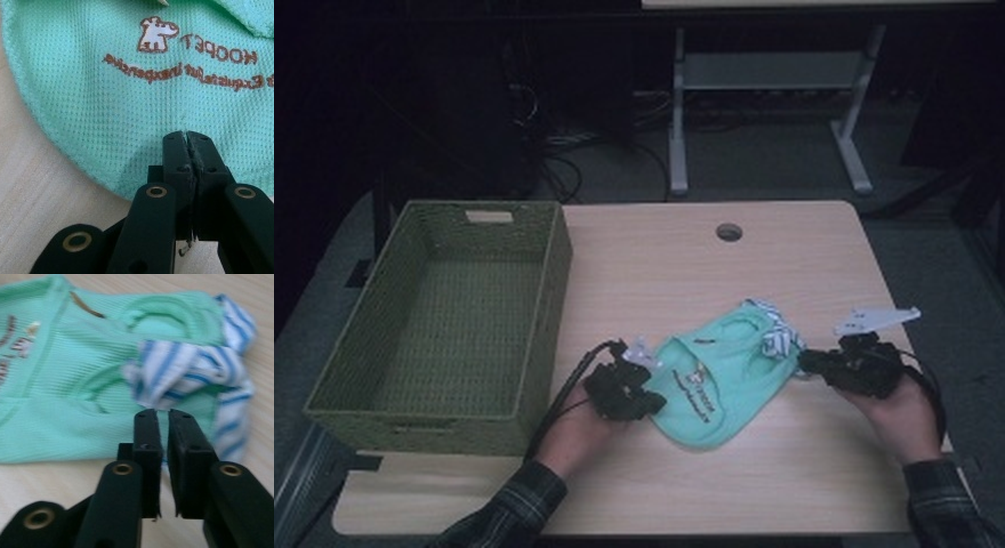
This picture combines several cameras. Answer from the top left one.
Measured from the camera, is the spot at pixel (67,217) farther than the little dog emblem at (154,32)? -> No.
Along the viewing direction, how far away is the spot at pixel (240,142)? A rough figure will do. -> Approx. 11 centimeters.
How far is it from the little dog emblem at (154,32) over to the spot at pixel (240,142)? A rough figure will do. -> Approx. 7 centimeters.
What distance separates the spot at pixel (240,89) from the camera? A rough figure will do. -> Approx. 12 centimeters.
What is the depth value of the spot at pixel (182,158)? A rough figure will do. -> Approx. 8 centimeters.
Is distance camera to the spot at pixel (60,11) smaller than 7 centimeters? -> No.
